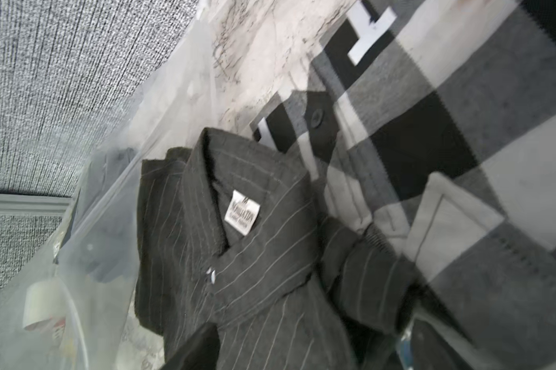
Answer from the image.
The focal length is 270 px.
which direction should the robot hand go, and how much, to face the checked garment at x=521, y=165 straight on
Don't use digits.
Right: seventy-two millimetres; up: fifty-three millimetres
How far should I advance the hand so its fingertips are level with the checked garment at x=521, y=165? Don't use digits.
Twenty-five millimetres
